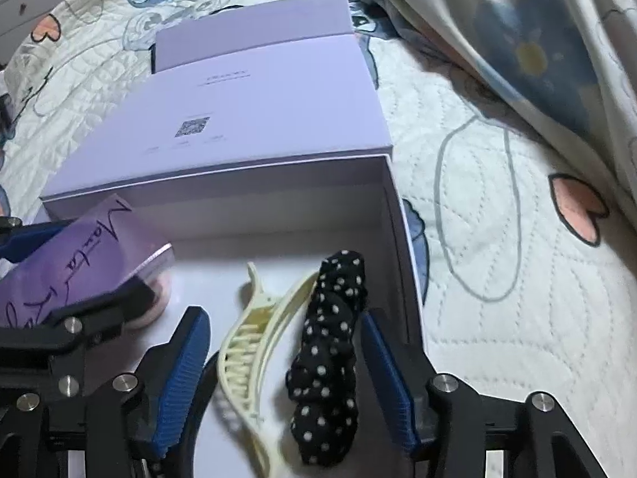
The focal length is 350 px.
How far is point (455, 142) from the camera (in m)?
0.220
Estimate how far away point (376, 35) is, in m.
0.342
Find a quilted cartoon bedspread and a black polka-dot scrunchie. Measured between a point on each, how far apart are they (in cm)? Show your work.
Quilted cartoon bedspread: at (518, 232), depth ≈ 17.0 cm
Black polka-dot scrunchie: at (326, 361), depth ≈ 13.3 cm
Difference in the image plane ≈ 12.9 cm
Depth difference = 17.0 - 13.3 = 3.7 cm
Total distance = √(difference in the image plane² + depth difference²) = √(12.9² + 3.7²) = 13.4 cm
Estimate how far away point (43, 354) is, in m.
0.092
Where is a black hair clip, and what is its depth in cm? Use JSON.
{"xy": [184, 476], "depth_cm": 11.8}
